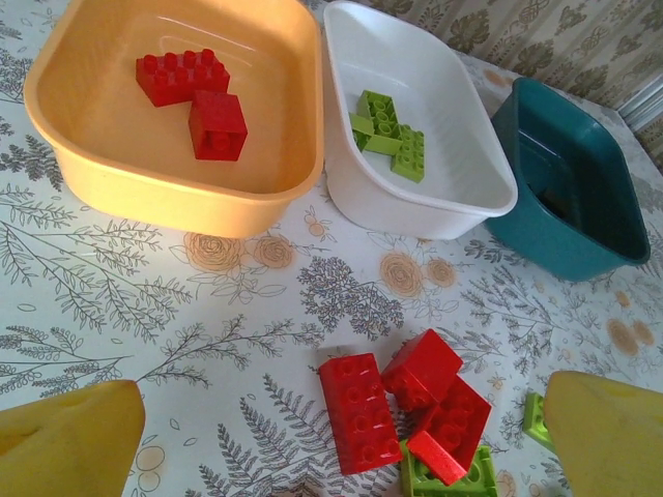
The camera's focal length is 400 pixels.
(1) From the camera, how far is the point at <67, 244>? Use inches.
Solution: about 9.2 in
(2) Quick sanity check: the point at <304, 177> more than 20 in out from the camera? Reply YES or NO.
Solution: NO
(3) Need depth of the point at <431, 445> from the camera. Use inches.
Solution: about 8.8 in
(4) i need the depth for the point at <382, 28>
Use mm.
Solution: about 417 mm
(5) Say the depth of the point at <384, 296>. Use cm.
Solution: about 30.9 cm
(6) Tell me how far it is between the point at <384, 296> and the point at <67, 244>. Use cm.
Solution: about 21.2 cm
